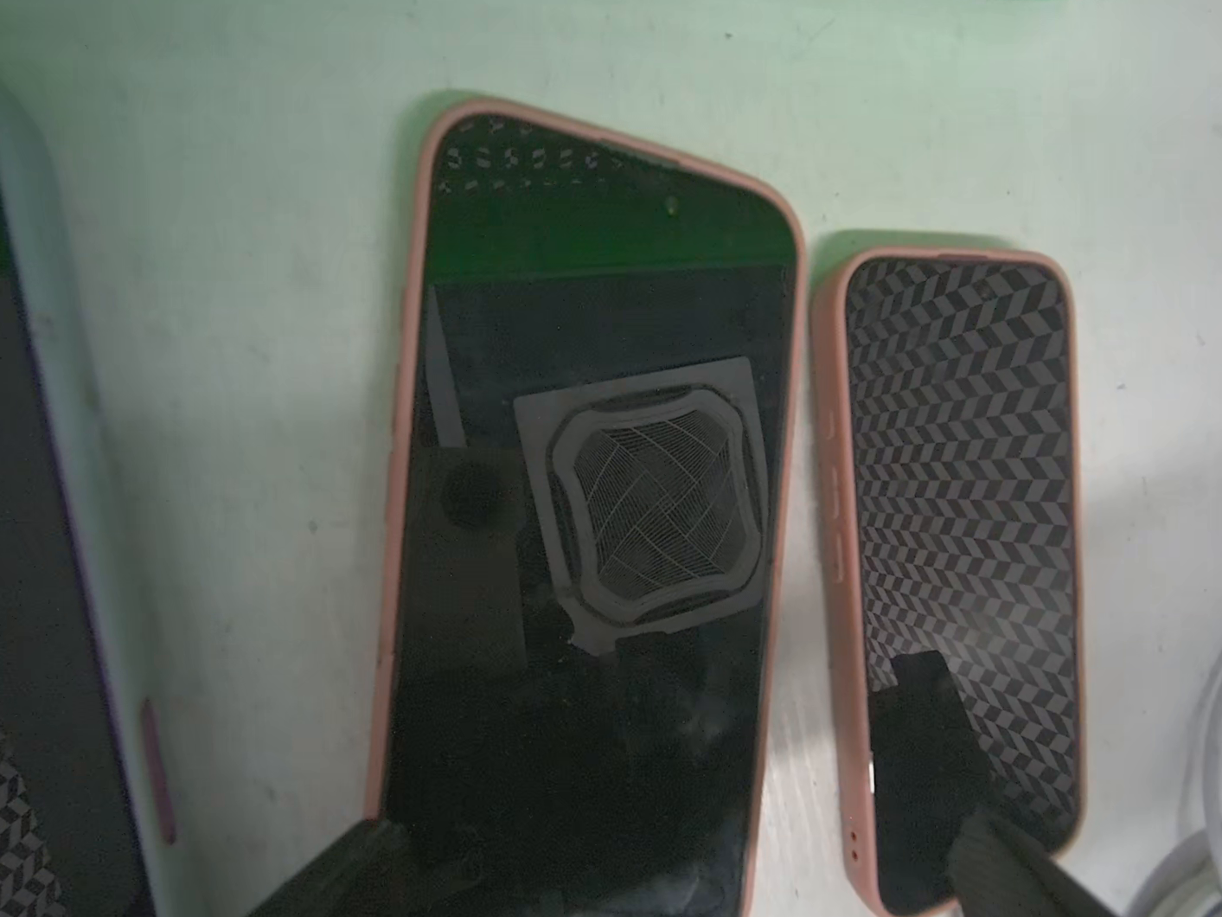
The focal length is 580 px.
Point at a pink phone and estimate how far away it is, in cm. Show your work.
Pixel: (607, 300)
Endpoints: (387, 536), (778, 570)
Span in pixels = √((778 − 387)² + (570 − 536)²) = 392 px
Physical span ≈ 8.0 cm
Distance = focal length × physical span ÷ span in pixels = 580 × 8.0 ÷ 392 = 11.8 cm
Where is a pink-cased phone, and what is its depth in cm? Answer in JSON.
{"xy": [941, 329], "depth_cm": 13.9}
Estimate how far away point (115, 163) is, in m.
0.091
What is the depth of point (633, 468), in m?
0.115
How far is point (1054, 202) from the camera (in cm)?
16.8
